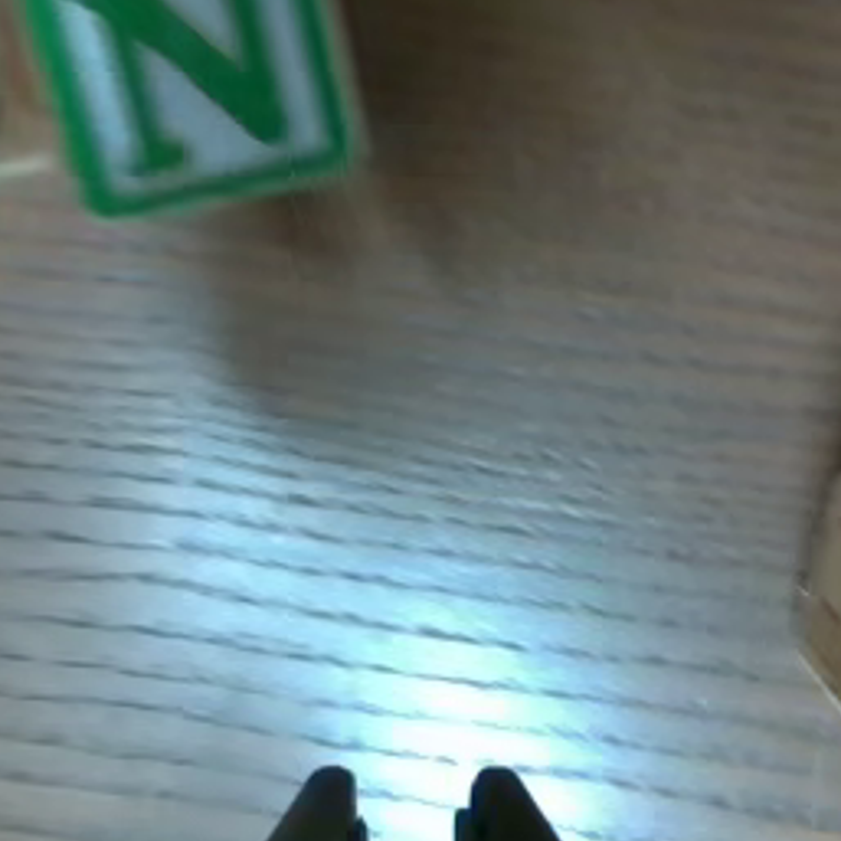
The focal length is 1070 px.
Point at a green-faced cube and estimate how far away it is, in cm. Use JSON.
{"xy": [184, 24], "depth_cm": 10.4}
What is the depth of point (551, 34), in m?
0.13
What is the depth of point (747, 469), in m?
0.15
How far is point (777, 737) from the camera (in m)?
0.17
